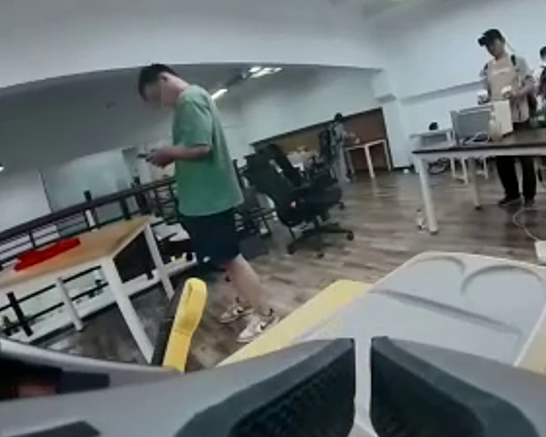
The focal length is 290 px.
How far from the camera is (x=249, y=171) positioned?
2873 mm

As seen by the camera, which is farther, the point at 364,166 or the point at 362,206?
the point at 364,166

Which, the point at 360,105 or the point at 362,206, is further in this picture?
the point at 360,105

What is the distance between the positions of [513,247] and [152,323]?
2.64 metres

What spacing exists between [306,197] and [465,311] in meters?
2.56

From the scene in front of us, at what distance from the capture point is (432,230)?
216.3 centimetres

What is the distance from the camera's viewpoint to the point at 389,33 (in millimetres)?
4545

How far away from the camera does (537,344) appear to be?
0.544ft

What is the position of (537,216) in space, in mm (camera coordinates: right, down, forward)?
(2130, 19, 1775)

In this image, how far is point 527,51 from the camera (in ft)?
9.41

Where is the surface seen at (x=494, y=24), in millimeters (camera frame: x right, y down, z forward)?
(3223, -3053, 3090)

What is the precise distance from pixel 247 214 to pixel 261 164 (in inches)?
26.14

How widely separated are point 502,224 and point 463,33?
3.70 meters

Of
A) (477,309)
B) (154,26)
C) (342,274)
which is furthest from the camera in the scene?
(154,26)

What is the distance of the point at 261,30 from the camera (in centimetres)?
343.5

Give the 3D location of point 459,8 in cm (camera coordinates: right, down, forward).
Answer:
(280.6, -345.2, 340.8)

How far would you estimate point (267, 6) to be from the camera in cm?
343.0

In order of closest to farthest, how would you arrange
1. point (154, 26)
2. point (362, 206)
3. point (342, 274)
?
point (342, 274) < point (154, 26) < point (362, 206)

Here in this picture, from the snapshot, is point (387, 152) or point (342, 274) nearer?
point (342, 274)

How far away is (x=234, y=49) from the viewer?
327.2 cm

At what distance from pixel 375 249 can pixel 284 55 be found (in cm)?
290.0

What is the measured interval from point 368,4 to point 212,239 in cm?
512.2

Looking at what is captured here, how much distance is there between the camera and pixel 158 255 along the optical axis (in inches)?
93.96
